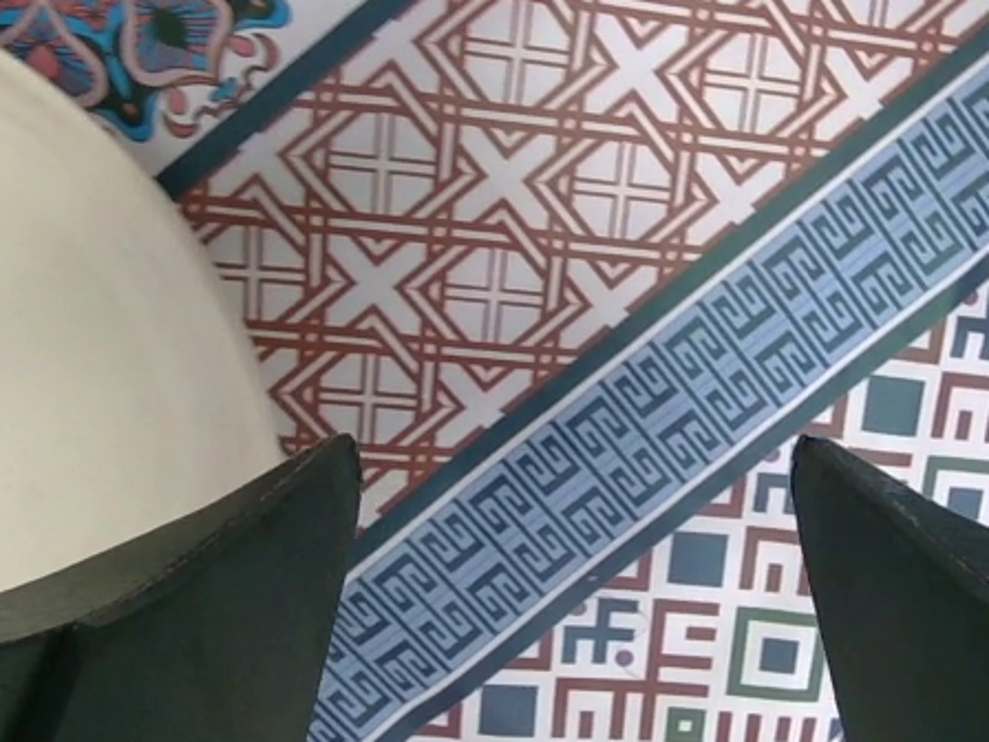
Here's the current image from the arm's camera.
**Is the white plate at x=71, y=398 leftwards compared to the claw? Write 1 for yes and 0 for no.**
1

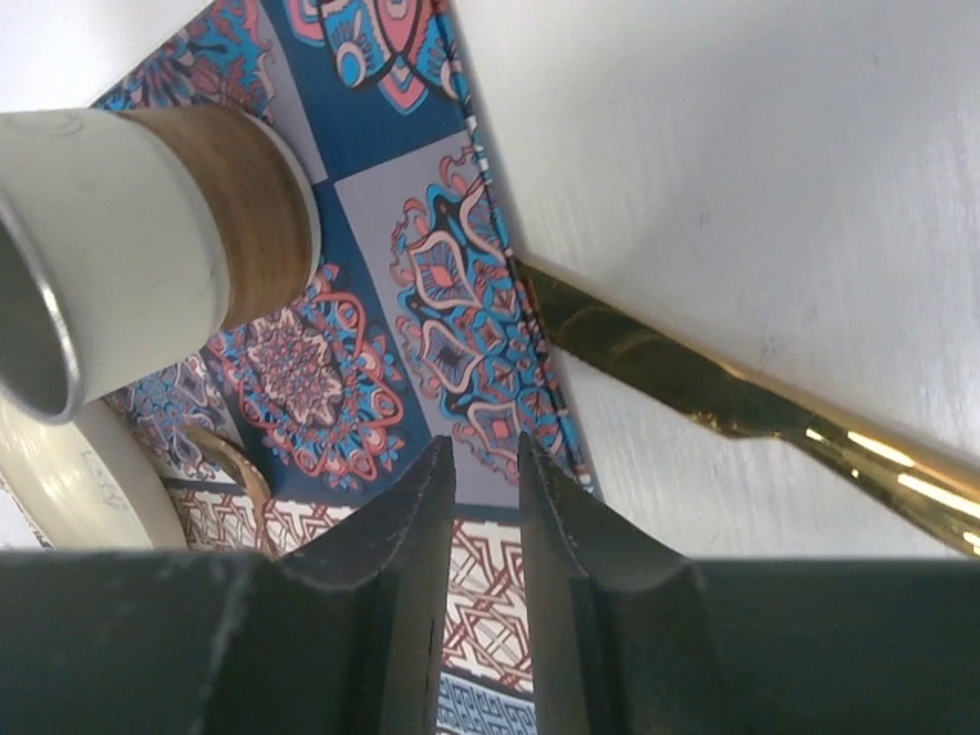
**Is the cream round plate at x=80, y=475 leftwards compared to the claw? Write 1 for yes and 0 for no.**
1

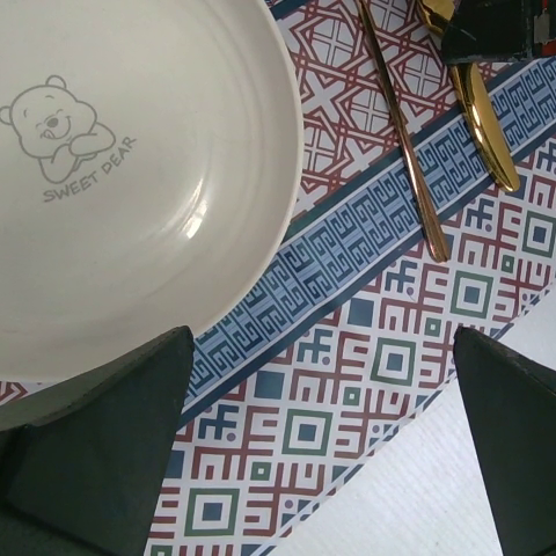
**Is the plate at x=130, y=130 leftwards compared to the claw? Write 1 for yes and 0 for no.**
1

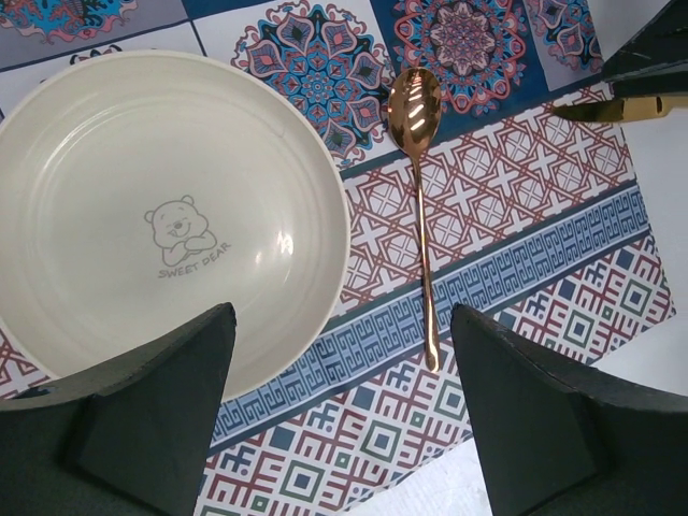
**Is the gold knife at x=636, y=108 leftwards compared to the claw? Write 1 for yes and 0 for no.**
0

